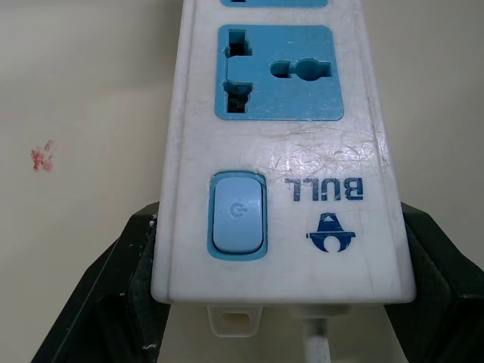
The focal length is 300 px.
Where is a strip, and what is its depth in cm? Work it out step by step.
Position in the image: (280, 151)
Endpoints: (165, 152), (388, 152)
Size in pixels = 388 - 165 = 223 px
Actual size ≈ 5.4 cm
Distance from the camera = focal length × actual size / size in pixels = 300 × 5.4 / 223 = 7.3 cm
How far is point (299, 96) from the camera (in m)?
0.078
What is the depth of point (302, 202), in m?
0.069
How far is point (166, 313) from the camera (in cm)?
7.5
